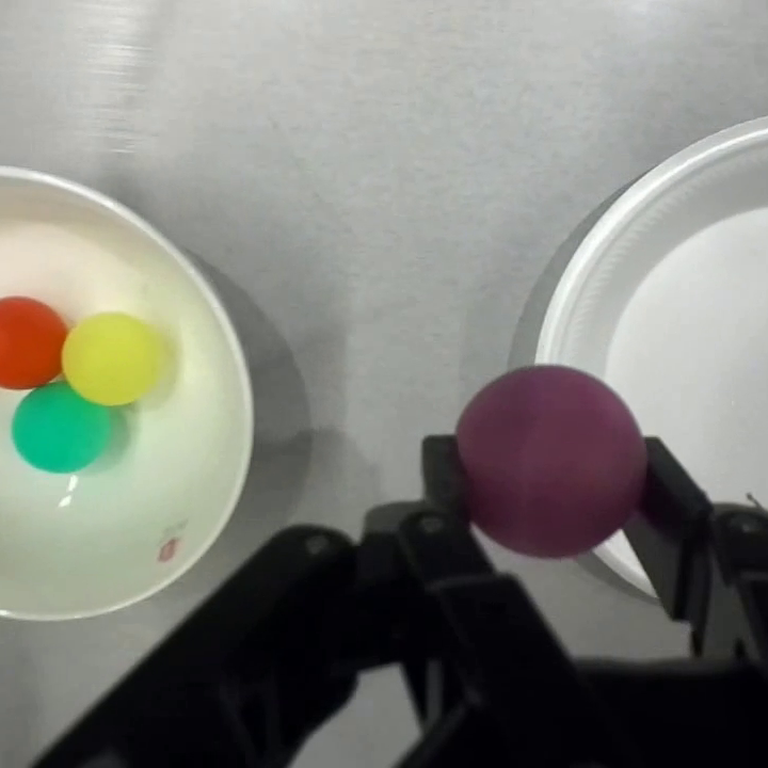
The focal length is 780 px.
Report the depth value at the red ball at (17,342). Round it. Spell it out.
Thirty-two centimetres
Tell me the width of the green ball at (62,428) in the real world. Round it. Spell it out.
Four centimetres
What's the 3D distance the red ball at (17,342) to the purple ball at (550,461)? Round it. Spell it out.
Twenty-five centimetres
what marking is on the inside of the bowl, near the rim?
a small red mark
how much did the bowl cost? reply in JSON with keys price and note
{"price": null, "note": "can't tell the price from a photo"}
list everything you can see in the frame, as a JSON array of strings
["white bowl", "red ball", "yellow ball", "green ball", "purple ball", "white plate", "black gripper", "grey tabletop"]
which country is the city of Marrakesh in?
Marrakesh is in Morocco.
